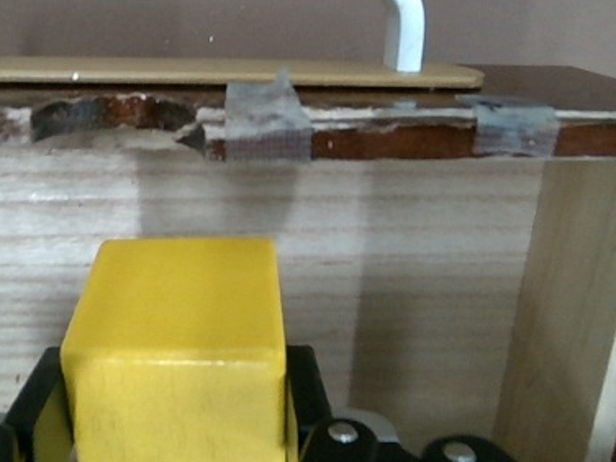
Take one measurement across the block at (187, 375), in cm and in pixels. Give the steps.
Physical size: about 4.8 cm
Endpoints: (66, 389), (285, 365)
Size in pixels = sqrt((285 - 66)^2 + (389 - 365)^2) = 220 px
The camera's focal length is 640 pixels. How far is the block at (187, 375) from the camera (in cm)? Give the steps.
Depth = focal length * physical size / size in pixels = 640 * 4.8 / 220 = 14.0 cm
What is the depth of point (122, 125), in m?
0.16
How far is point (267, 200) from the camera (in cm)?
22.2
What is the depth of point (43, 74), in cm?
16.7
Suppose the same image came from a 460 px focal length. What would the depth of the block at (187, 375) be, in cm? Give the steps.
Depth = focal length * physical size / size in pixels = 460 * 4.8 / 220 = 10.0 cm
